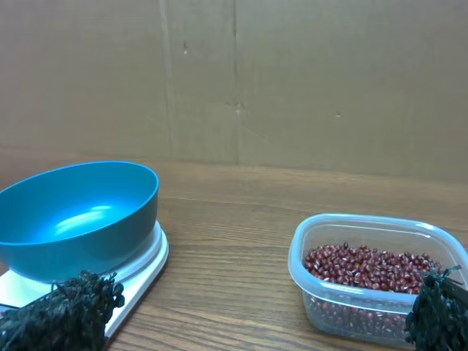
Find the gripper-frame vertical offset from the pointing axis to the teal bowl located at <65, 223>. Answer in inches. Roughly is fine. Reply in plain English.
For the arm to point straight at the teal bowl located at <65, 223>, its up/down shift in the gripper's own frame is 6 inches down.
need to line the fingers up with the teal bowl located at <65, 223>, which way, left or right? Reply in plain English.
Measured against the claw, the teal bowl located at <65, 223> lies left.
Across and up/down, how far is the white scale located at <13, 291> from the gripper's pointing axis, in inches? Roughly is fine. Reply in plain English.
Aligning the claw with the white scale located at <13, 291> in the gripper's frame takes 10 inches to the left and 6 inches down.
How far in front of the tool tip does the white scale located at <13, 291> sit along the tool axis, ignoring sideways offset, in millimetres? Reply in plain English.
Along the gripper's pointing direction, the white scale located at <13, 291> lies ahead of the fingertips by 162 millimetres.
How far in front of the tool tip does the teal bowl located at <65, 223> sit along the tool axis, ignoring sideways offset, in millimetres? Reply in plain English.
To be level with the teal bowl located at <65, 223>, the gripper must still advance 246 millimetres.
